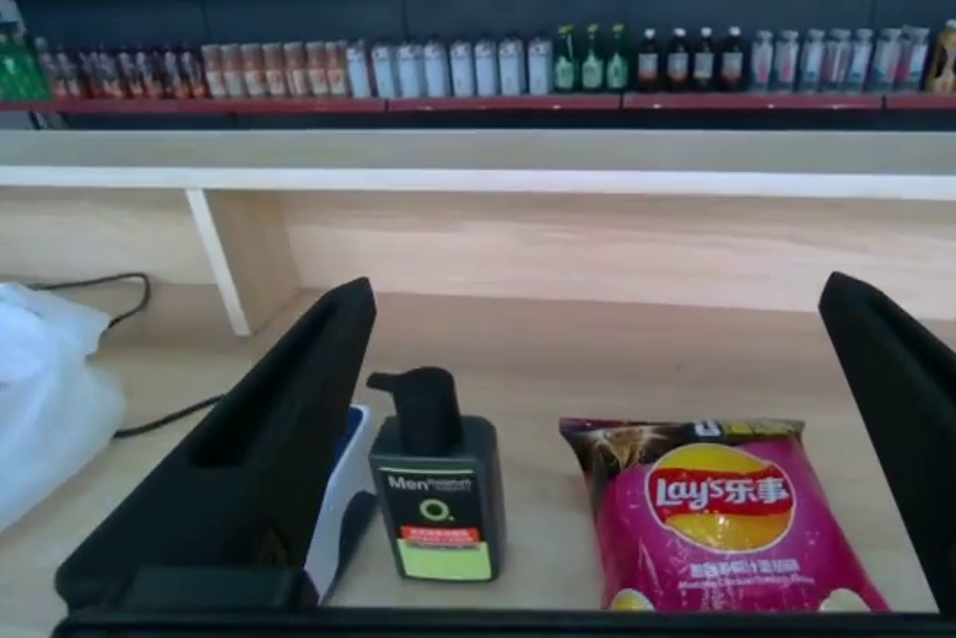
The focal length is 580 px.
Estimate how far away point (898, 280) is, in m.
0.483
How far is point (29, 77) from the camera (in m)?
1.878
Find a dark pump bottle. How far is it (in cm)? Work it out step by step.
Location: (432, 458)
Endpoints: (376, 482), (497, 469)
Size in pixels = √((497 − 376)² + (482 − 469)²) = 122 px
Physical size ≈ 5.4 cm
Depth = focal length × physical size ÷ size in pixels = 580 × 5.4 ÷ 122 = 25.7 cm
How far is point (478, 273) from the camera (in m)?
0.528
